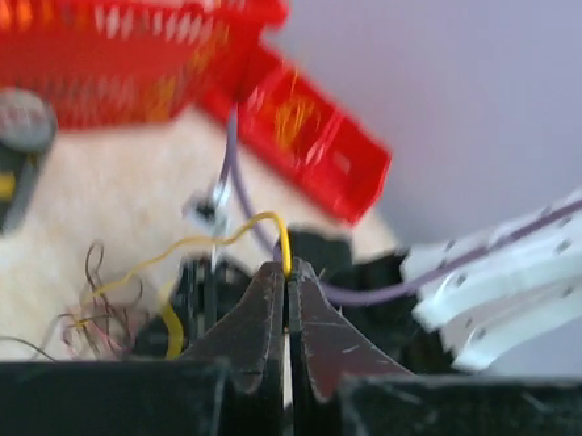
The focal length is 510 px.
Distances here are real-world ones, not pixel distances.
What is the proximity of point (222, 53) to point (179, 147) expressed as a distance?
0.551 feet

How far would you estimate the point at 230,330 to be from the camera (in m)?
0.093

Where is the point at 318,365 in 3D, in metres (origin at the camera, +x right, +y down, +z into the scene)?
(0.004, 0.022, 0.076)

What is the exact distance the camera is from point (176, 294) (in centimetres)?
48.4

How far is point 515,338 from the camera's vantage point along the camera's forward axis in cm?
52.5

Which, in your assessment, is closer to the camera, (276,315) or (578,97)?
(276,315)

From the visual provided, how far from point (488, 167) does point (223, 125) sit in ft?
1.426

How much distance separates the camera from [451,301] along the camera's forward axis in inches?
17.76

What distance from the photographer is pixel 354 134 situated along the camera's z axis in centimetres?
90.1

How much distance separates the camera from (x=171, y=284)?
59.2 cm

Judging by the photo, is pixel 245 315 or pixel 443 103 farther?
pixel 443 103

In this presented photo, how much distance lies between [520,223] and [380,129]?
531mm

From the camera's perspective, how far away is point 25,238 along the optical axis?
20.39 inches

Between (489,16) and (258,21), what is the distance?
0.418 metres

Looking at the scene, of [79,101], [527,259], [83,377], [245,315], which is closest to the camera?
[83,377]

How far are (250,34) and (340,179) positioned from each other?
1.223 feet

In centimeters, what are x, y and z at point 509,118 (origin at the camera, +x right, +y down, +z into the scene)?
(34.3, -15.6, 80.4)

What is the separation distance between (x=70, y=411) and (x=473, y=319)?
1.851 feet

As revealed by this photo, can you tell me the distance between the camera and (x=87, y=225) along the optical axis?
1.865 ft

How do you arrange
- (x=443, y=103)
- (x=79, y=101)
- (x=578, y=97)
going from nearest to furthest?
(x=79, y=101) → (x=578, y=97) → (x=443, y=103)

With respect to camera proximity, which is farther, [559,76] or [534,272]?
[559,76]

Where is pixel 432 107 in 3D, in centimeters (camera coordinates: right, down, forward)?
(24.2, -18.9, 87.2)

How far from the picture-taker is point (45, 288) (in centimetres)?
50.3
